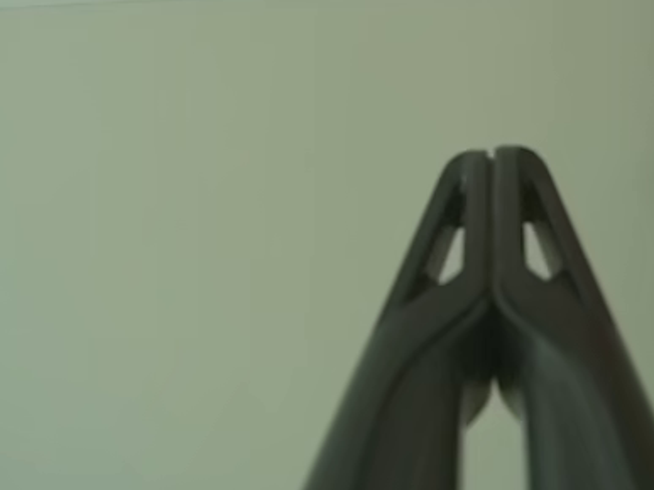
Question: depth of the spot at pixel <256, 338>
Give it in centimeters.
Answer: 86.5

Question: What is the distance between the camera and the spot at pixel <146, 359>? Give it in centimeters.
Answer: 90.0

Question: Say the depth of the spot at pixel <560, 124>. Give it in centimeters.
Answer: 67.9

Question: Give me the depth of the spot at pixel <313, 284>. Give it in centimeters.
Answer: 81.5

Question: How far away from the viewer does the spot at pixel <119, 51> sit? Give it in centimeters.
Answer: 70.6

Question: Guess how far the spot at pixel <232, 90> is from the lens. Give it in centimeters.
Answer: 70.9

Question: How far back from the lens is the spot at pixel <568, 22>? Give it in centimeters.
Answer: 62.5

